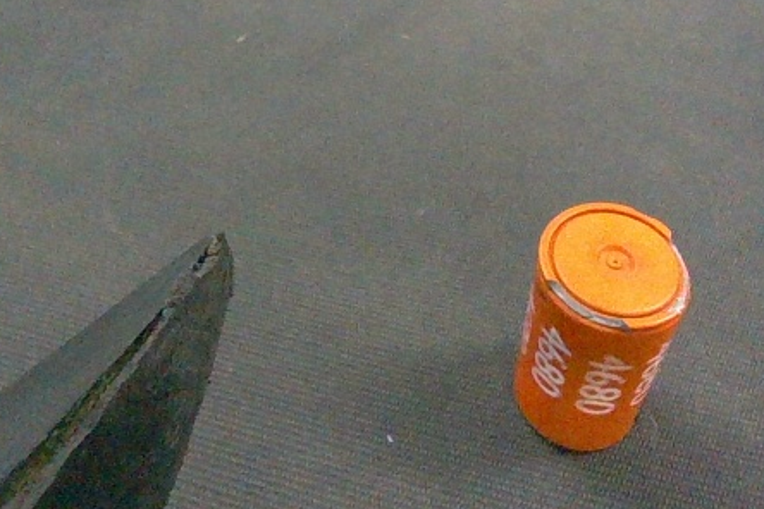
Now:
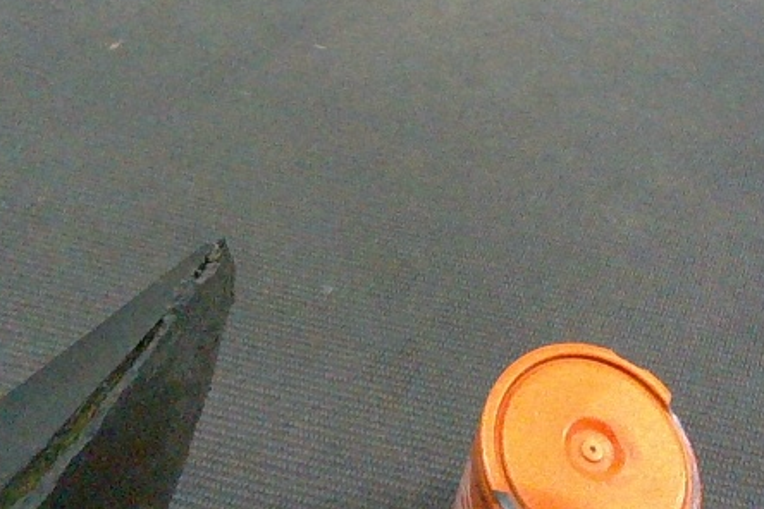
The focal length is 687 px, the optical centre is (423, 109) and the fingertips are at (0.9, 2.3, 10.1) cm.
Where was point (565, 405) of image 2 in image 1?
[596, 237]
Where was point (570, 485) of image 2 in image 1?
[598, 277]
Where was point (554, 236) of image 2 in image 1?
[600, 175]
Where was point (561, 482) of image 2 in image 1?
[592, 276]
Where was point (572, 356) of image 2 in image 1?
[602, 211]
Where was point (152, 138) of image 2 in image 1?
[276, 106]
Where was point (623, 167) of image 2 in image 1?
[658, 125]
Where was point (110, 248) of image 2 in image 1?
[254, 182]
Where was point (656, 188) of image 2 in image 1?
[685, 140]
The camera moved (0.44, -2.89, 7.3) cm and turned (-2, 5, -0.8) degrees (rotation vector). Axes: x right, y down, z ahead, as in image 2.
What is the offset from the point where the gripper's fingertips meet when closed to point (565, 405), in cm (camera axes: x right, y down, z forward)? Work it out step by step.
In image 1: (596, 237)
Lens distortion: small
With the camera's turn undone = (596, 237) rotated by (2, -5, 0.8) degrees = (531, 212)
Parallax in y = 212 − 405 = -193 px
Pixels from centre = 212 − 109 = 103 px
Depth = (focal length × move down − pixels from centre × move ahead) ÷ parallax = (687 × (-2.89) − 103 × 7.3) ÷ (-193) = (-1985.43 − 751.9) ÷ (-193) = -2737.33 ÷ (-193) = 14.2 cm
Right of the camera = (x − centre x) × depth ÷ focal length = (565 − 423) × 14.2 ÷ 687 = 2.9 cm
Down from the camera = (y − centre y) × depth ÷ focal length = (405 − 109) × 14.2 ÷ 687 = 6.1 cm
From the fingertips = (right, down, depth) − fingertips = (2.9, 6.1, 14.2) − (0.9, 2.3, 10.1) = (2.0, 3.8, 4.1) cm
Between the fingers? no
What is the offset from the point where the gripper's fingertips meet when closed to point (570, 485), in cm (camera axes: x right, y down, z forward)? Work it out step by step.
In image 1: (598, 277)
Lens distortion: small
With the camera's turn undone = (598, 277) rotated by (2, -5, 0.8) degrees = (532, 251)
Parallax in y = 251 − 485 = -234 px
Pixels from centre = 251 − 109 = 142 px
Depth = (focal length × move down − pixels from centre × move ahead) ÷ parallax = (687 × (-2.89) − 142 × 7.3) ÷ (-234) = (-1985.43 − 1036.6) ÷ (-234) = -3022.03 ÷ (-234) = 12.9 cm
Right of the camera = (x − centre x) × depth ÷ focal length = (570 − 423) × 12.9 ÷ 687 = 2.8 cm
Down from the camera = (y − centre y) × depth ÷ focal length = (485 − 109) × 12.9 ÷ 687 = 7.1 cm
From the fingertips = (right, down, depth) − fingertips = (2.8, 7.1, 12.9) − (0.9, 2.3, 10.1) = (1.9, 4.8, 2.8) cm
Between the fingers? no
